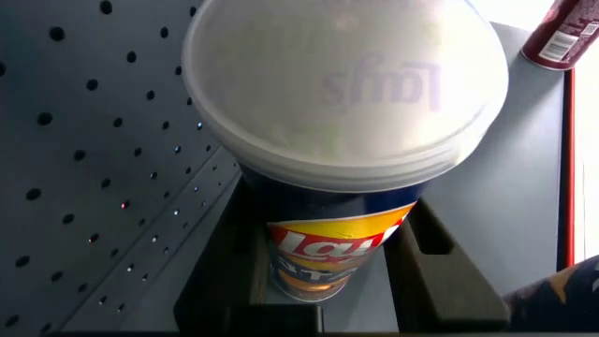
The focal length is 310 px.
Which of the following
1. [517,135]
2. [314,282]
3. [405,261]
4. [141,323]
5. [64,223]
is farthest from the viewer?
[517,135]

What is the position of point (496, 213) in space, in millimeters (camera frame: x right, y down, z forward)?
(170, 35, 262)

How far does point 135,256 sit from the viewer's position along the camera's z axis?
0.219 metres

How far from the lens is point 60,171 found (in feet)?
0.492

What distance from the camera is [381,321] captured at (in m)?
0.216

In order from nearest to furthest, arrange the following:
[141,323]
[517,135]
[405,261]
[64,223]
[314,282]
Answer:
[405,261] → [314,282] → [64,223] → [141,323] → [517,135]

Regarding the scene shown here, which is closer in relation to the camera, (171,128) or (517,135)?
(171,128)

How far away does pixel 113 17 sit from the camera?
0.470ft

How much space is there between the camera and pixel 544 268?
23.1 cm

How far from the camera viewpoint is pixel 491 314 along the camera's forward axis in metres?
0.062

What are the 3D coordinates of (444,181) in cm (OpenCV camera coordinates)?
(13.6, 0.7, 28.5)

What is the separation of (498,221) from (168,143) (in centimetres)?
26.9

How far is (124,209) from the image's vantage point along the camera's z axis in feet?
0.647

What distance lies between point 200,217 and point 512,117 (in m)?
0.343

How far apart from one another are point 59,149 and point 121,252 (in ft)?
0.297

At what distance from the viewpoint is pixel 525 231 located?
25.0 cm

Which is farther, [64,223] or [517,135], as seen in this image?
[517,135]

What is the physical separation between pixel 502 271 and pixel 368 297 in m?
0.106

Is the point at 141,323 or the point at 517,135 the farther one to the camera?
the point at 517,135

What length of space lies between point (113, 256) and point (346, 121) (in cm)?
21.0

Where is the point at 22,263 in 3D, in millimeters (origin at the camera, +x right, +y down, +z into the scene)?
(-139, 45, 153)

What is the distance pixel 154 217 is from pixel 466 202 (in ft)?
0.849

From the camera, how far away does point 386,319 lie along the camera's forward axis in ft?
0.711
